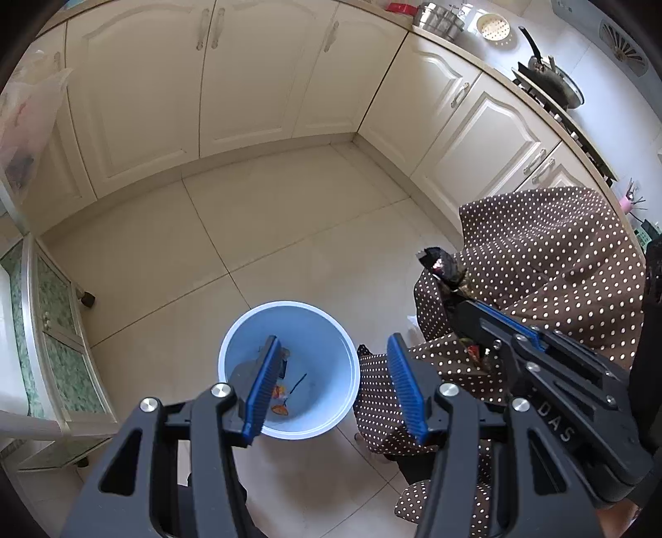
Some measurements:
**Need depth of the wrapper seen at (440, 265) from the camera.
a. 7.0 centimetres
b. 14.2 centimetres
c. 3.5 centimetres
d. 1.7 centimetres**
b

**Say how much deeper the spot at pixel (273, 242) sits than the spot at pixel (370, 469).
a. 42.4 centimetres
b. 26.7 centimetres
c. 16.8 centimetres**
b

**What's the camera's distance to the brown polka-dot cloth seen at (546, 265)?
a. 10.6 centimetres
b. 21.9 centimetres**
b

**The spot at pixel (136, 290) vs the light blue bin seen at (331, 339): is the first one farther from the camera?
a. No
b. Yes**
b

